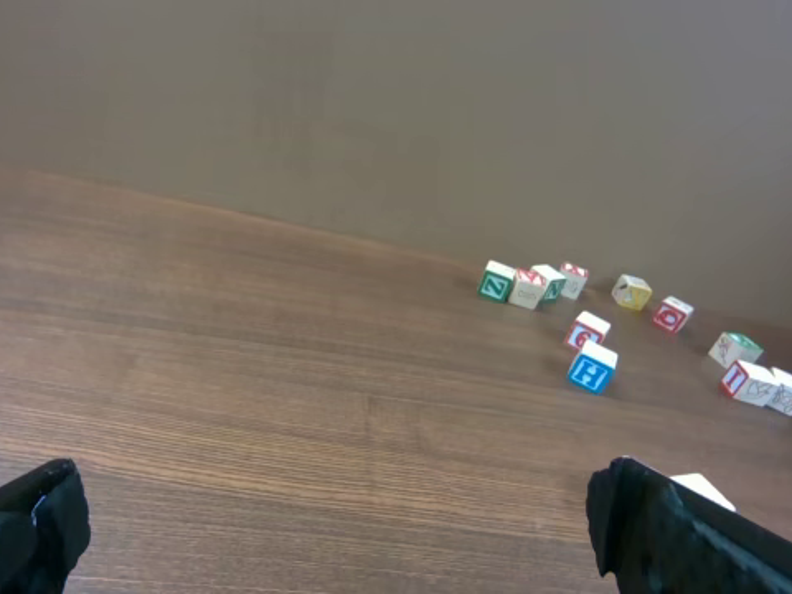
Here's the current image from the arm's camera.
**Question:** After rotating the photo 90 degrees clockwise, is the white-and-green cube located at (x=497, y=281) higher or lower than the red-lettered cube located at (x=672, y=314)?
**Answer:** higher

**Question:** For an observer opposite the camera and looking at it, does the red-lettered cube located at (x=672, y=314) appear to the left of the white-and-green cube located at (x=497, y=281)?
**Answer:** yes

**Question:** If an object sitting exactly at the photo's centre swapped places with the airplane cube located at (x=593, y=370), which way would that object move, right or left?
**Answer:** right

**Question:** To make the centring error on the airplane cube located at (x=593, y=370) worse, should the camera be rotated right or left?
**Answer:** left

